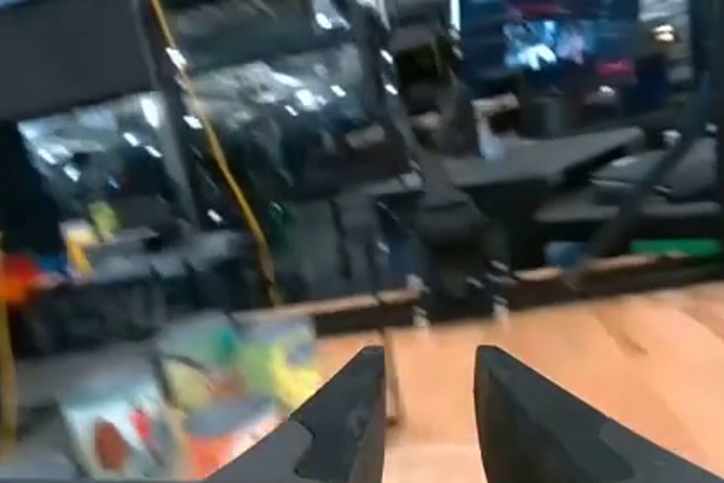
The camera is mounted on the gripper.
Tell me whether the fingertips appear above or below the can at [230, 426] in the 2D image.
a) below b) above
b)
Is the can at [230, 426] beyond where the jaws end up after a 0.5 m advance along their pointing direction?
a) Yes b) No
b)
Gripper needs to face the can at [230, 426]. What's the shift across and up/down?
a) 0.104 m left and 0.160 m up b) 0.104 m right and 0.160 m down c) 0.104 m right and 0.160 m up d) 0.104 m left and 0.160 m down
d)
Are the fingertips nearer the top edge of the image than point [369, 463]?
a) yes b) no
a)
